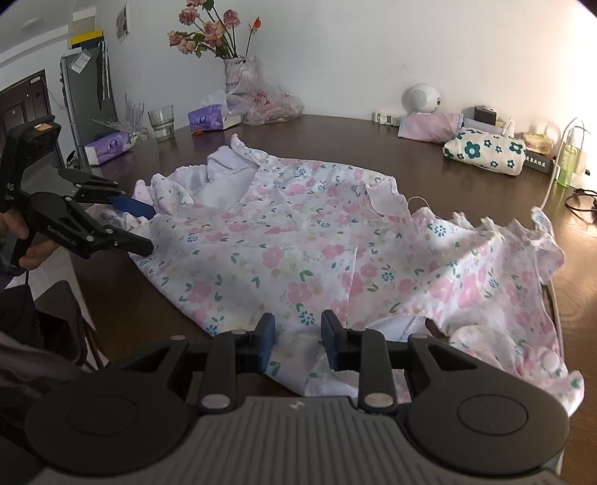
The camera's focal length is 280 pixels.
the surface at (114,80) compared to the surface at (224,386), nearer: The surface at (224,386).
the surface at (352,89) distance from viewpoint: 756 mm.
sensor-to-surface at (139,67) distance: 1616 mm.
